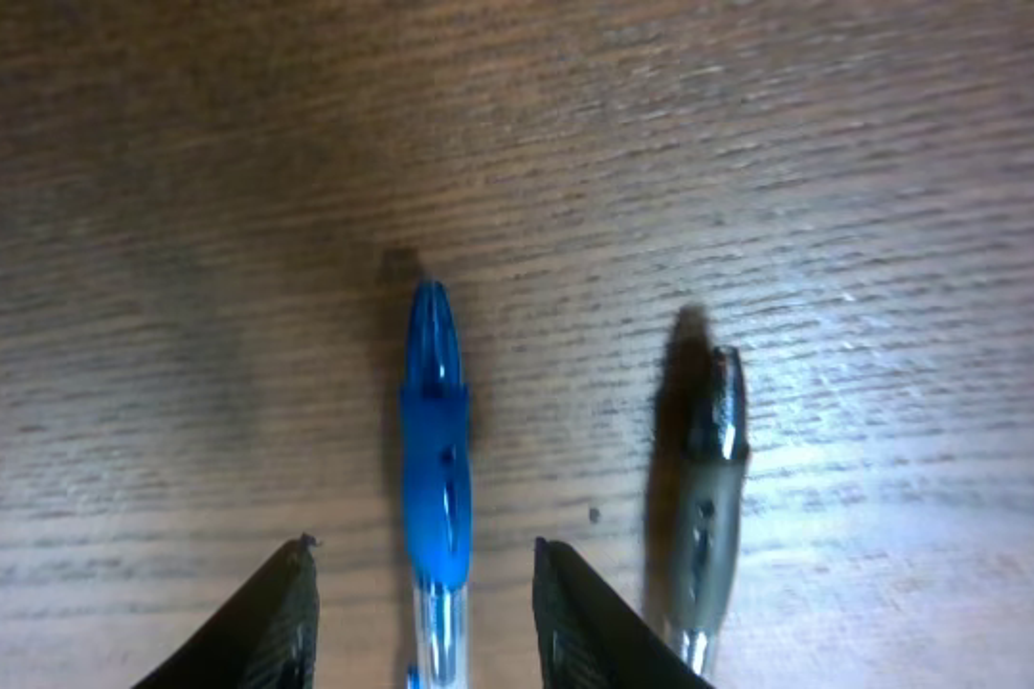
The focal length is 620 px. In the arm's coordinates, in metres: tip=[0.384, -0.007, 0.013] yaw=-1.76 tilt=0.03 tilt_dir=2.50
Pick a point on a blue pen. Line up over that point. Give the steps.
Blue pen: pixel (435, 460)
Going straight down, the gripper lands at: (429, 522)
Error right in the image ~ 0.001 m
Error up in the image ~ 0.012 m
Image right, in the arm's axes = (cos(yaw), sin(yaw)) = (cos(-1.76), sin(-1.76)) = (-0.188, -0.982)
Image up, in the arm's axes = (-sin(yaw), cos(yaw)) = (0.982, -0.188)
Move = error right * image right + error up * image up = 0.001 * (-0.188, -0.982) + 0.012 * (0.982, -0.188) = (0.012, -0.003) m
Goal = tip + move = (0.384, -0.007) + (0.012, -0.003) = (0.396, -0.010) m
Distance to move = sqrt(0.012**2 + (-0.003)**2) = 0.012 m
Lined up to begin with (within 0.02 m)? 0.012 < 0.02, so yes
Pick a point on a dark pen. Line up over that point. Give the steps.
Dark pen: pixel (699, 500)
Going straight down, the gripper lands at: (429, 522)
Error right in the image ~ 0.046 m
Error up in the image ~ 0.003 m
Image right, in the arm's axes = (cos(yaw), sin(yaw)) = (cos(-1.76), sin(-1.76)) = (-0.188, -0.982)
Image up, in the arm's axes = (-sin(yaw), cos(yaw)) = (0.982, -0.188)
Move = error right * image right + error up * image up = 0.046 * (-0.188, -0.982) + 0.003 * (0.982, -0.188) = (-0.006, -0.046) m
Goal = tip + move = (0.384, -0.007) + (-0.006, -0.046) = (0.378, -0.053) m
Distance to move = sqrt((-0.006)**2 + (-0.046)**2) = 0.046 m
Lined up to begin with (within 0.02 m)? 0.046 >= 0.02, so no
